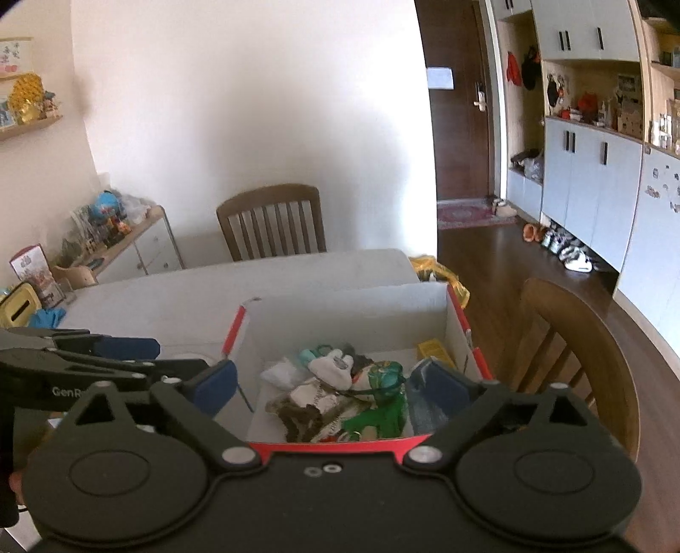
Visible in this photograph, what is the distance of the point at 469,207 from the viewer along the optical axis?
8.876ft

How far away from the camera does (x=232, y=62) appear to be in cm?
99.6

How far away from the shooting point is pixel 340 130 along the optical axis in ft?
3.880

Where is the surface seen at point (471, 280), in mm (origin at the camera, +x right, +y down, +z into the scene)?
(860, -64, 1847)

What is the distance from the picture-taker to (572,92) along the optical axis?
1.507 meters

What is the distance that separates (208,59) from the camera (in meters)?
0.974

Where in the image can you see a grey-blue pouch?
[418, 404]

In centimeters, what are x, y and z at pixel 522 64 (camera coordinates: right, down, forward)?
(167.8, -202.5, 189.9)

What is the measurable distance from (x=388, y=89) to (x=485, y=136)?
199.9 cm

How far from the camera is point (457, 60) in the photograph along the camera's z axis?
2119 mm

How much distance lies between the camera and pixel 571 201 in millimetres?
1672

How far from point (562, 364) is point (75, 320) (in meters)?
1.153

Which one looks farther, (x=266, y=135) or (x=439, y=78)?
(x=439, y=78)

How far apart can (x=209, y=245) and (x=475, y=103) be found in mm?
2589

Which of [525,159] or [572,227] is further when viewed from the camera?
[525,159]

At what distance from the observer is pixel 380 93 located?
3.585 ft

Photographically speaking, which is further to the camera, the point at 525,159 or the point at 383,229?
the point at 525,159

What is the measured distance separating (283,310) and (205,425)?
35.0 cm
